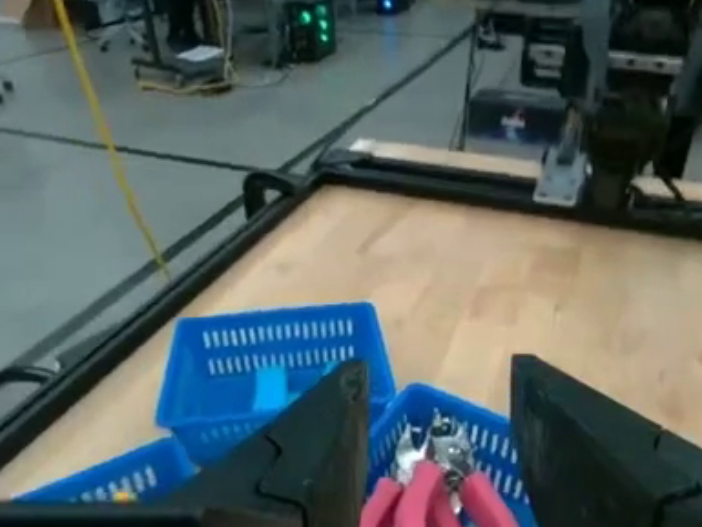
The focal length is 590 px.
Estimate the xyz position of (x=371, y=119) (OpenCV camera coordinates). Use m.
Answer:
(0.136, -0.935, 3.860)

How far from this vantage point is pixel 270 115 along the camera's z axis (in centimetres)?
403.5

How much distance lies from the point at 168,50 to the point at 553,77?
17.471 ft

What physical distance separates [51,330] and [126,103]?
2.816 m

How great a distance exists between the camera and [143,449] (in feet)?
1.178

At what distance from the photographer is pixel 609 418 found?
7.6 cm

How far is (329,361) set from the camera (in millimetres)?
489

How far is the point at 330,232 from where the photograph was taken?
2.307 feet

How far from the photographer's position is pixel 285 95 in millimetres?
4467

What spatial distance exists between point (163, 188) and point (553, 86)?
2.830m

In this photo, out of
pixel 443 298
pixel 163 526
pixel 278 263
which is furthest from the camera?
pixel 278 263

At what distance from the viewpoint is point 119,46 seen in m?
5.862

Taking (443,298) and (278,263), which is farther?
(278,263)

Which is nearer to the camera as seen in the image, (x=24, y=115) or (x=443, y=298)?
(x=443, y=298)

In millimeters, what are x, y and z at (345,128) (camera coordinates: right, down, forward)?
(-28, -842, 3719)

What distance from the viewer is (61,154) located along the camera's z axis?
3518 millimetres

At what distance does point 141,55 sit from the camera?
530.4 cm

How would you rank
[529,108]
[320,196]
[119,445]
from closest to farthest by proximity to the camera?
[119,445] < [320,196] < [529,108]

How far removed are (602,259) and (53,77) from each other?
5388mm

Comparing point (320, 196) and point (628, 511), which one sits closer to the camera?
point (628, 511)

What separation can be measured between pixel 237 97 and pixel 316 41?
1310 millimetres

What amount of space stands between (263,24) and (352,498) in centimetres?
584.1

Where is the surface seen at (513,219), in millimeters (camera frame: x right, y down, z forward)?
(200, -53, 716)
